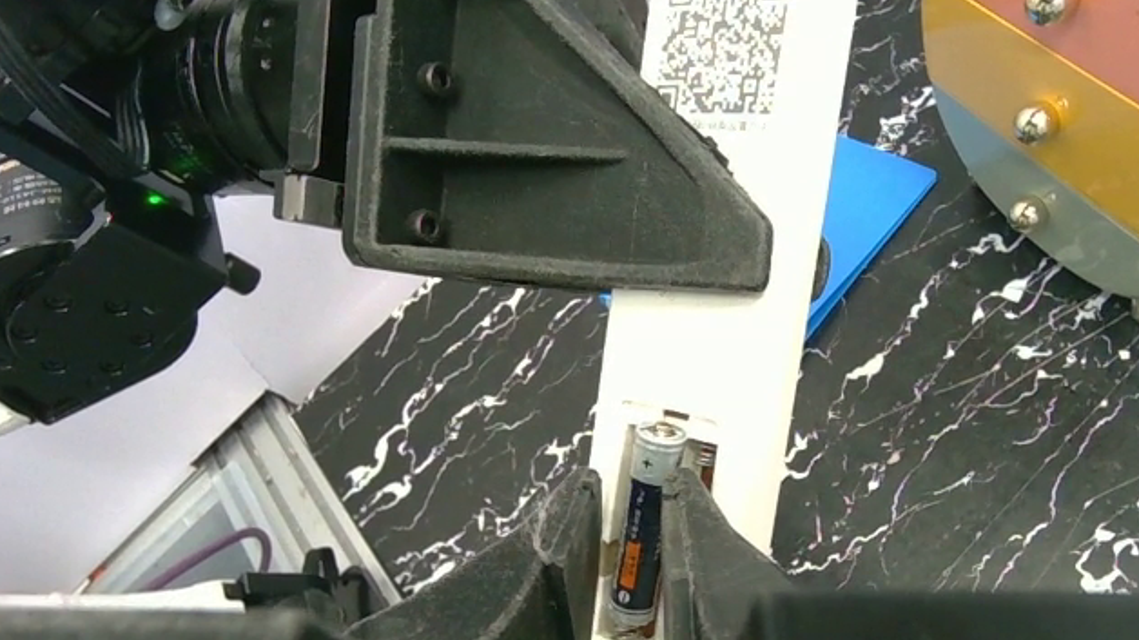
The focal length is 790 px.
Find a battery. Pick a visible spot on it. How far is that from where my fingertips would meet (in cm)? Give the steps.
Where the fingertips would meet: pixel (625, 487), depth ≈ 14.9 cm
Battery: pixel (657, 439), depth ≈ 14.8 cm
Forward = object depth - fingertip depth = 14.8 - 14.9 = -0.1 cm
Right of the fingertips ≈ 0.6 cm
Down from the fingertips ≈ -0.9 cm
Distance = sqrt(forward^2 + right^2 + down^2) = sqrt((-0.1)^2 + 0.6^2 + (-0.9)^2) = 1.1 cm
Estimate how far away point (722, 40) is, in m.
0.142
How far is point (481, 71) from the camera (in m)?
0.159
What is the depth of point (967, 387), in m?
0.507
